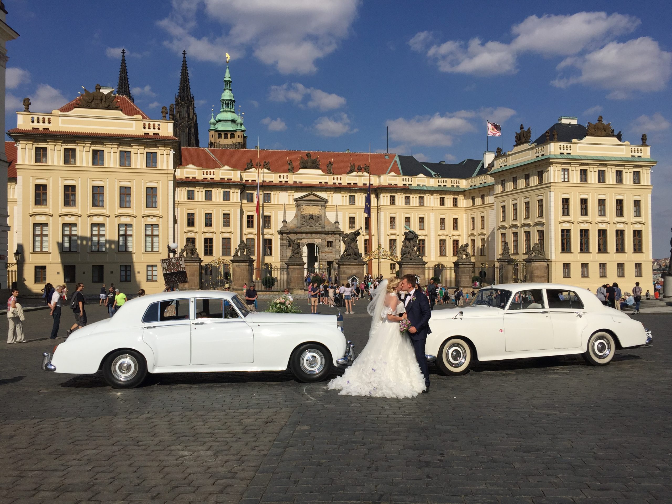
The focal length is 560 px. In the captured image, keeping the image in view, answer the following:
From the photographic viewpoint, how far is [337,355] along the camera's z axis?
9766mm

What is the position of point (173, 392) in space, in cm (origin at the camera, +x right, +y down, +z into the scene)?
(-268, 232, 930)

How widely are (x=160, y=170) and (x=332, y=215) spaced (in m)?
23.8

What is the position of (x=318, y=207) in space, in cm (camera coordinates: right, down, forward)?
(-201, -522, 6581)

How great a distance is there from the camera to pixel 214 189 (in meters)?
63.1

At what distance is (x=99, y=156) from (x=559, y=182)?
40.8 meters

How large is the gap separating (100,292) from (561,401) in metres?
40.8

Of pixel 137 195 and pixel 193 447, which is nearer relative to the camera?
pixel 193 447

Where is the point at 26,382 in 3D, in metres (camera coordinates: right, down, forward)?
(-5.65, 2.38, 10.27)

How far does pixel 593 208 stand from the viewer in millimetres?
52969

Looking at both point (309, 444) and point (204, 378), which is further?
point (204, 378)

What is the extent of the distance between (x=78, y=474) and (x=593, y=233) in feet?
180

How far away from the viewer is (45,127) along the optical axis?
46312 millimetres

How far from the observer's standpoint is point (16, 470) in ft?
18.2

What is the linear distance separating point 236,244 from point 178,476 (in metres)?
58.7

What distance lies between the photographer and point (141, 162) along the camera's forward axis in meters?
48.2

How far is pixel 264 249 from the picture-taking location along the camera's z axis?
65.0 m

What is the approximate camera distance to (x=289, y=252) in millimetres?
64500

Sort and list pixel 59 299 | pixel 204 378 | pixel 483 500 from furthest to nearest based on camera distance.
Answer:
pixel 59 299, pixel 204 378, pixel 483 500

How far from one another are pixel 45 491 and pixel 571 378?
848 cm

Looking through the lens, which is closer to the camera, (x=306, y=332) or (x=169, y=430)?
(x=169, y=430)

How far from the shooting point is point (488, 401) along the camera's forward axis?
8.38 m

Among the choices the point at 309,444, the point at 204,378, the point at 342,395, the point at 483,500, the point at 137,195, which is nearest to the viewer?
the point at 483,500
